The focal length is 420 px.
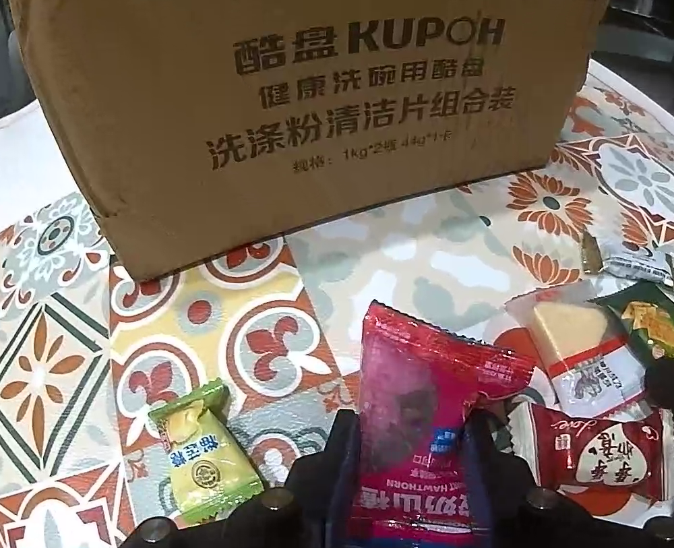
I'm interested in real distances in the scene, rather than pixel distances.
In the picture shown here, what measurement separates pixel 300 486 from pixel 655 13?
3.735 m

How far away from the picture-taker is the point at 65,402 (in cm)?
14.6

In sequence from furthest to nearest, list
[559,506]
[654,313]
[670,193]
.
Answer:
[670,193] > [654,313] > [559,506]

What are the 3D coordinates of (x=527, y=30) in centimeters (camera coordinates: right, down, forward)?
(7.3, -10.5, 13.8)

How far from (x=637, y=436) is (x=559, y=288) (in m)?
0.074

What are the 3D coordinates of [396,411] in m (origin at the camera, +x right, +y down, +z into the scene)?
(0.017, 0.040, 0.115)

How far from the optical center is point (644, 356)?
0.124 metres

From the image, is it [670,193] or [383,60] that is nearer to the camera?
[383,60]

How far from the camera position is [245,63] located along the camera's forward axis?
121mm

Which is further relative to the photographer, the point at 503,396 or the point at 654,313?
the point at 654,313

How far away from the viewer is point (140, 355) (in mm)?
159

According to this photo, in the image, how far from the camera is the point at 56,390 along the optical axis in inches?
5.91

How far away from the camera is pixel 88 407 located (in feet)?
0.476

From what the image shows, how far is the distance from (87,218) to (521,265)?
0.244m

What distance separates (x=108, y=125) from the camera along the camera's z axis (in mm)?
117

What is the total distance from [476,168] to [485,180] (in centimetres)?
1.5

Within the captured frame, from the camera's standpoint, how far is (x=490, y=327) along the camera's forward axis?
155mm
